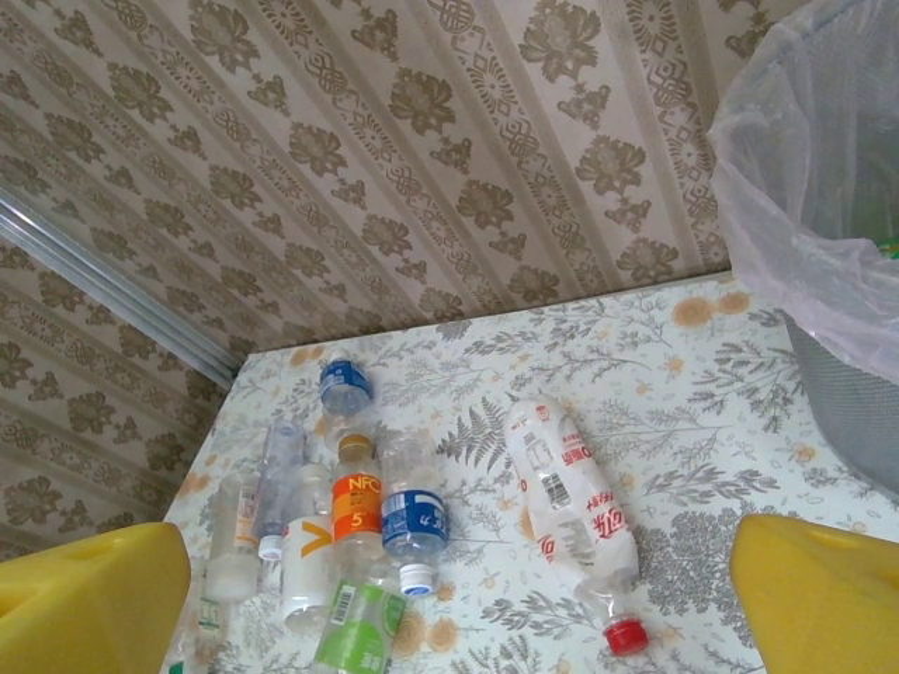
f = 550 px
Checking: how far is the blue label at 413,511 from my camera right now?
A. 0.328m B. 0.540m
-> B. 0.540m
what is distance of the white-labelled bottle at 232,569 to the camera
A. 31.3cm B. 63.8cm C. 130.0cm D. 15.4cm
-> B. 63.8cm
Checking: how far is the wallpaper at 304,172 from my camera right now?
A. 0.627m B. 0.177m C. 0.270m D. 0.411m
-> A. 0.627m
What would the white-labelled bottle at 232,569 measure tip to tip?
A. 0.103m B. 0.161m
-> B. 0.161m
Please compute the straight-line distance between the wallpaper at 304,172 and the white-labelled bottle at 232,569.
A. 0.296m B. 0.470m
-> B. 0.470m
